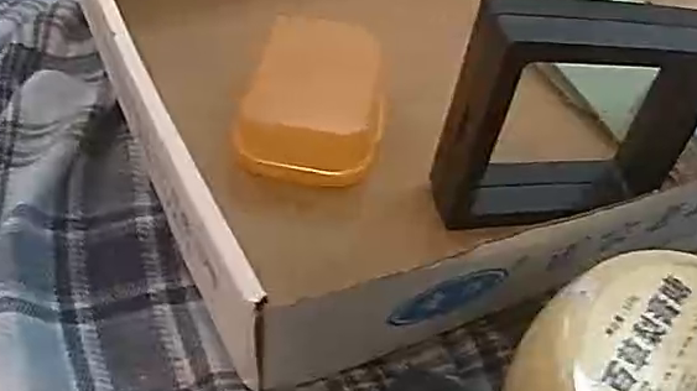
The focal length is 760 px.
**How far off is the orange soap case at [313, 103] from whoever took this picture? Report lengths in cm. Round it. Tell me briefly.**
About 21 cm.

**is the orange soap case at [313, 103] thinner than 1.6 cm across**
no

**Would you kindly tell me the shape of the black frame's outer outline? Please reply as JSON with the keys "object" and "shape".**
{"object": "black frame", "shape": "roughly square"}

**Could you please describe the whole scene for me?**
An open, shallow cardboard box sits on plaid fabric, holding a translucent orange plastic container and a black square frame. In front of the box, at the lower right, is a rounded, pale yellowish object with dark Chinese characters on it. The front side of the box carries a blue oval logo and some printed writing.

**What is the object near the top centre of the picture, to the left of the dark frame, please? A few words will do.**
A translucent orange plastic container

